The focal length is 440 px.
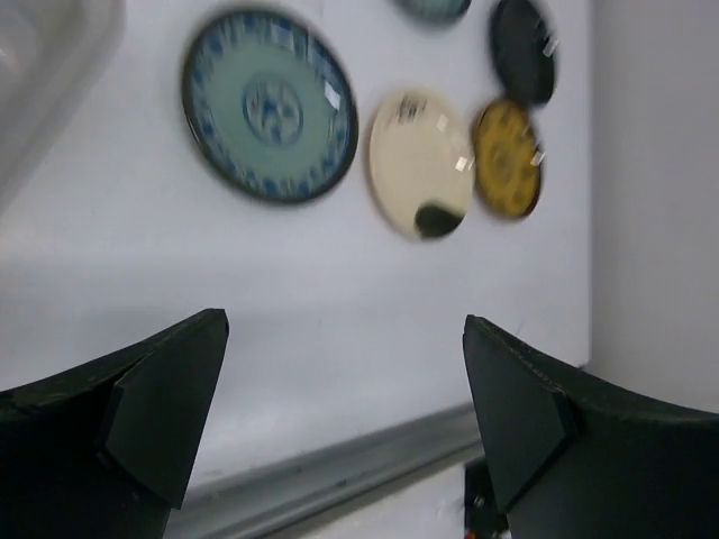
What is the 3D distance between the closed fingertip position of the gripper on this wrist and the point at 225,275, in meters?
0.198

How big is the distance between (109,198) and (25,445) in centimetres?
24.9

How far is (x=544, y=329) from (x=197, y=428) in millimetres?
596

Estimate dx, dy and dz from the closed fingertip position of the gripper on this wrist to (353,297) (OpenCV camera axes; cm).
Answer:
(0.0, 0.5, 25.3)

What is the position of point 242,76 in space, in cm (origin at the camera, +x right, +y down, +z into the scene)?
(-8.8, -14.7, 32.8)

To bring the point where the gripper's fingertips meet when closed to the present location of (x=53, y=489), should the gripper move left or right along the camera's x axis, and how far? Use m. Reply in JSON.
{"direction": "left", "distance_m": 0.042}

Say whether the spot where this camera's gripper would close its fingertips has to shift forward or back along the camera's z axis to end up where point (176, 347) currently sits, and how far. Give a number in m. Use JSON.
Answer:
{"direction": "back", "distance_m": 0.037}

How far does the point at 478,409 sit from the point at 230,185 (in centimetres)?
25.8

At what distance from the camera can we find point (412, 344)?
454mm

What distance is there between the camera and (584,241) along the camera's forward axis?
28.36 inches

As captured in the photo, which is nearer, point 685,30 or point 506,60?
point 506,60

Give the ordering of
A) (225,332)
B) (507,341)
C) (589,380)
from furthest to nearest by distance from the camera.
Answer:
1. (225,332)
2. (507,341)
3. (589,380)

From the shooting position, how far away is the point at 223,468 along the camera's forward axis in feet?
1.058

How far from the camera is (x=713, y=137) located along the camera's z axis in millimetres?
633

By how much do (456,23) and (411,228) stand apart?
255 mm

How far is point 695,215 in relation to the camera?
650 mm

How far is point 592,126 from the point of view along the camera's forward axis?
0.745m

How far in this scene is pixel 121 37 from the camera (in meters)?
0.279

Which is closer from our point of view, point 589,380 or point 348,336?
point 589,380

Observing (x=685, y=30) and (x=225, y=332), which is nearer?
(x=225, y=332)

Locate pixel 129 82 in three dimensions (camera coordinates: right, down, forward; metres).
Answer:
(-0.148, -0.123, 0.281)

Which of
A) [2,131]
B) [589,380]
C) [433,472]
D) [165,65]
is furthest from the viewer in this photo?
[433,472]

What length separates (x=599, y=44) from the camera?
75.0cm

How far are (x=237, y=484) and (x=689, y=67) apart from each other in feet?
2.686

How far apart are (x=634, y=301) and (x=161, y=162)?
0.728 m

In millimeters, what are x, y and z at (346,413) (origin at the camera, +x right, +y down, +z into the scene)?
(-12, 126, 398)

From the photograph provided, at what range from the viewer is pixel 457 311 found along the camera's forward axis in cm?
50.1
